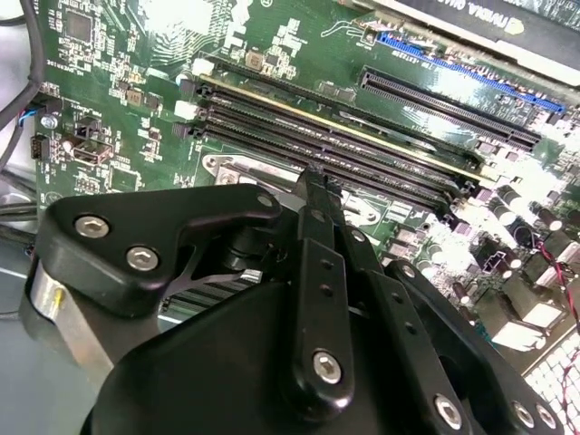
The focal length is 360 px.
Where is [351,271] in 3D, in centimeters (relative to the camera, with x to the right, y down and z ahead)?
(1.8, 1.6, 10.6)

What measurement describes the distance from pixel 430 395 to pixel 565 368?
0.176 metres

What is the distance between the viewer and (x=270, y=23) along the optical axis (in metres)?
0.159

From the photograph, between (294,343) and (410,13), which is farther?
(410,13)

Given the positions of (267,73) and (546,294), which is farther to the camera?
(546,294)

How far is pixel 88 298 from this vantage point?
6.9 cm

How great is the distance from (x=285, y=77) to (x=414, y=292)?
115mm

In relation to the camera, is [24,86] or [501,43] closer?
[501,43]

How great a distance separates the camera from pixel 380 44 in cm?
16.0

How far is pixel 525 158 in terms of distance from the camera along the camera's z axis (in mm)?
181

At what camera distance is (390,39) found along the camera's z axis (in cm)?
15.1

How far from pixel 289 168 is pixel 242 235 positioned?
0.094m

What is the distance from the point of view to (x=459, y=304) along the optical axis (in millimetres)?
232

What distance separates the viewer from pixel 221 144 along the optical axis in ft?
0.621

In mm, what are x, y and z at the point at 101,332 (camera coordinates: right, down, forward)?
(-34, 21, 65)

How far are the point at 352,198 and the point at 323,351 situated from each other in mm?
136

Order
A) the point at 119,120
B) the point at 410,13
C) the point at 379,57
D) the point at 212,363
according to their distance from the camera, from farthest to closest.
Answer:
the point at 119,120, the point at 379,57, the point at 410,13, the point at 212,363

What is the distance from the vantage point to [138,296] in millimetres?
67

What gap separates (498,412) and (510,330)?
15.0 centimetres

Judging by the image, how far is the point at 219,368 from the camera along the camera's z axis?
0.201 feet

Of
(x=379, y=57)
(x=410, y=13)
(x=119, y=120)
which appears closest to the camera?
(x=410, y=13)

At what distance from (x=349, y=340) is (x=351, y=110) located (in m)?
0.129

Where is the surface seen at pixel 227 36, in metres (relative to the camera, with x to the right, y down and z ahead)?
(-0.028, -0.081, 0.163)
